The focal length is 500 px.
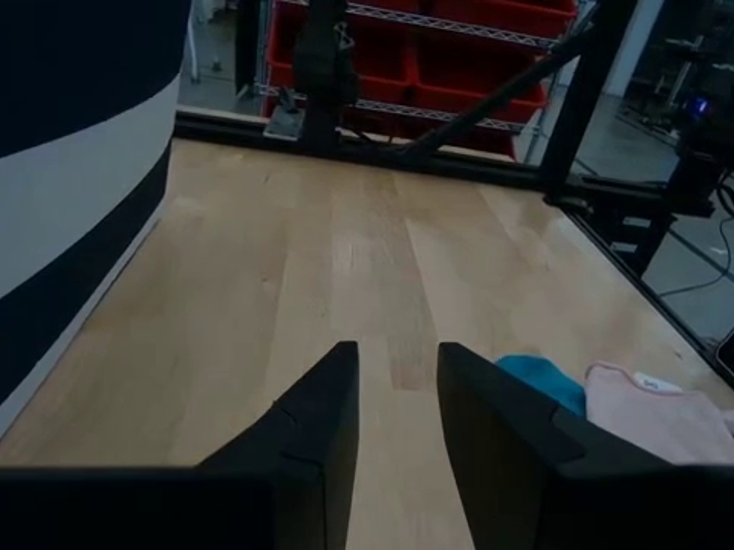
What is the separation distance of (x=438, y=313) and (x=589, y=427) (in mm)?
358

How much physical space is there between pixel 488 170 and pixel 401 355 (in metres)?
0.48

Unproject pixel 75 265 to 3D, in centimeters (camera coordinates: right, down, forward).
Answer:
(-16.8, -0.6, 28.1)

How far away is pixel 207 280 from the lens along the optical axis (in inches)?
15.72

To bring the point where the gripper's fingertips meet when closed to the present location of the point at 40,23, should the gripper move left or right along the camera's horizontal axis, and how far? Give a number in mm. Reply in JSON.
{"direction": "left", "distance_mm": 134}

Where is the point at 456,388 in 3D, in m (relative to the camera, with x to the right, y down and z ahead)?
(0.016, 0.021, 0.091)

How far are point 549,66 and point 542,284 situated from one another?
0.34 metres

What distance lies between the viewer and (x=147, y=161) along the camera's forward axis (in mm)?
369

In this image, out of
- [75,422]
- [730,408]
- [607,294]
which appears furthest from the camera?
[607,294]

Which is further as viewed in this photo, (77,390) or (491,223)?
(491,223)

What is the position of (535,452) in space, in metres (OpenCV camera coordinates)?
(0.021, 0.022, 0.062)

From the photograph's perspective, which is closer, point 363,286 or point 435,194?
point 363,286

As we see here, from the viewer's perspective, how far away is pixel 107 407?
0.28 m

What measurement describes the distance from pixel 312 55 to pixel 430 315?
0.43 metres

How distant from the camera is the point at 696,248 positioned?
285.6cm

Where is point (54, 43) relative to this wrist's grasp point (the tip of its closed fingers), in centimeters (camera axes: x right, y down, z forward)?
(-13.6, -11.5, 8.9)

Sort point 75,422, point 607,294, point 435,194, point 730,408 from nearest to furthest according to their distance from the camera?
1. point 75,422
2. point 730,408
3. point 607,294
4. point 435,194

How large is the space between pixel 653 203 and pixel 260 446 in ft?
2.97

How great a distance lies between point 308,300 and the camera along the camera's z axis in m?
0.40

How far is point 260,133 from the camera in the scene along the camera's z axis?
74.0 centimetres

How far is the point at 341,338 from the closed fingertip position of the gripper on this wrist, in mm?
262

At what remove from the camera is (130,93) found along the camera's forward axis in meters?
0.29

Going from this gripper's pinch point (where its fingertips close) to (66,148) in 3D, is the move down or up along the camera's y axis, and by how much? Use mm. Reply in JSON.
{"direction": "up", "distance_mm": 81}

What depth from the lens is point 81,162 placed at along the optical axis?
0.25 m

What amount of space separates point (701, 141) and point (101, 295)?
33.40 inches

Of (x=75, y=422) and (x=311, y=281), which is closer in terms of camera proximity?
(x=75, y=422)

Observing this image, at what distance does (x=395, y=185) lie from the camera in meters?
0.69
